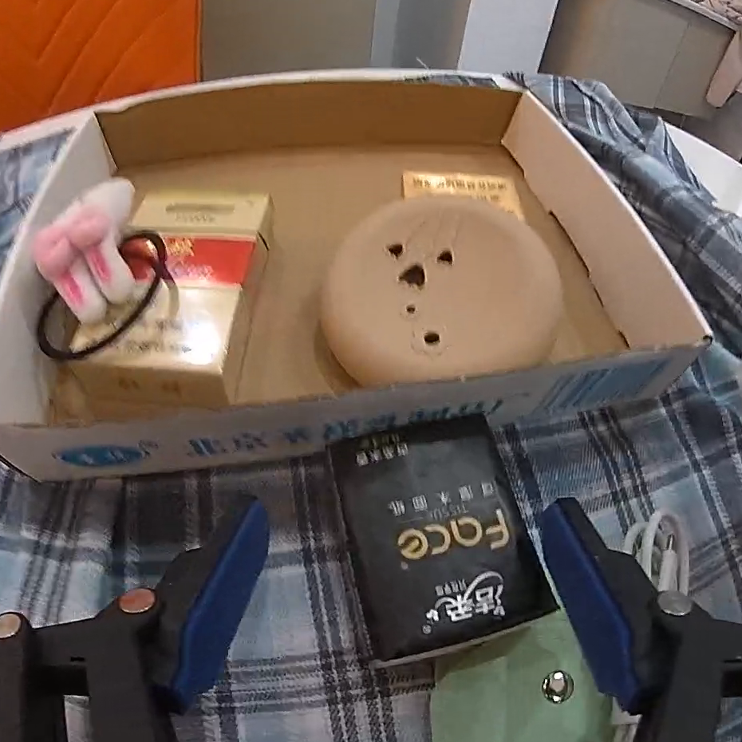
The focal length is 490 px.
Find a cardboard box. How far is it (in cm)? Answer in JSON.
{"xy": [611, 219], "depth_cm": 19.3}
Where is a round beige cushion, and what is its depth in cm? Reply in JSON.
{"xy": [444, 286], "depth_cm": 16.1}
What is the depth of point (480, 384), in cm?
13.1
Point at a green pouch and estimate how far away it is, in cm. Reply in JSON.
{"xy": [515, 737], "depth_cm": 10.2}
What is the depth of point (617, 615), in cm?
7.0
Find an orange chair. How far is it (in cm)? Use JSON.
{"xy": [76, 11], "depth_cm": 26.1}
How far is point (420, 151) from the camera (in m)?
0.254
